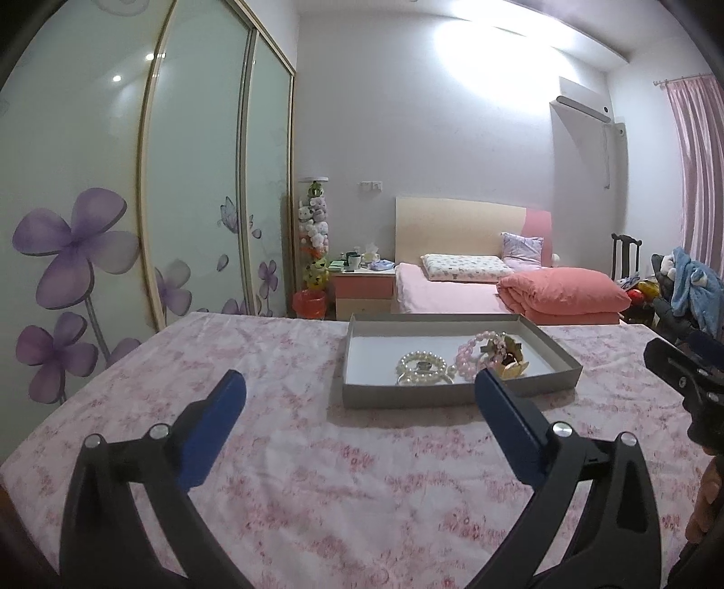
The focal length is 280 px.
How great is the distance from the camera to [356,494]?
0.185 metres

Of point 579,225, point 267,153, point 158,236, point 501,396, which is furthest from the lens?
point 579,225

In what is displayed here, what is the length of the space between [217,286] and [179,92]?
3.107 ft

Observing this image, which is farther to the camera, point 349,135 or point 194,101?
point 349,135

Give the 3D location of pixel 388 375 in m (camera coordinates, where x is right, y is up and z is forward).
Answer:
(0.036, -0.106, 0.357)

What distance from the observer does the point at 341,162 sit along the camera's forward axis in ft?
6.947

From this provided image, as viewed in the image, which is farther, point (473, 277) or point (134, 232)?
point (473, 277)

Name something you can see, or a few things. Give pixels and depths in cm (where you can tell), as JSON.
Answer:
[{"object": "pink bead bracelet", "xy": [470, 352]}, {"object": "shallow grey tray", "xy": [457, 394], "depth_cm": 28.3}, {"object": "tablecloth", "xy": [316, 475], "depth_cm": 20.3}]

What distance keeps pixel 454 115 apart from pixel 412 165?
629 mm

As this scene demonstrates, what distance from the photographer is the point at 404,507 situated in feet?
0.560

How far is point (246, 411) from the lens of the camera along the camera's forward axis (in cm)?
27.6

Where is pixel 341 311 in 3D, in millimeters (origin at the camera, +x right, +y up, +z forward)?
(-151, -118, 2131)

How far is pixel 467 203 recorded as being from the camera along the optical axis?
2.091 m

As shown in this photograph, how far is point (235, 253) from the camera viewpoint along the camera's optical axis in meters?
1.430

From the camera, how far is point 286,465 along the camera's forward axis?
0.211m

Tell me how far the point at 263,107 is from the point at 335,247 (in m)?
1.285

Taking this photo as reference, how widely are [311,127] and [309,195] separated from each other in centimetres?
64.2

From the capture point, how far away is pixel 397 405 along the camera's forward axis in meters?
0.289
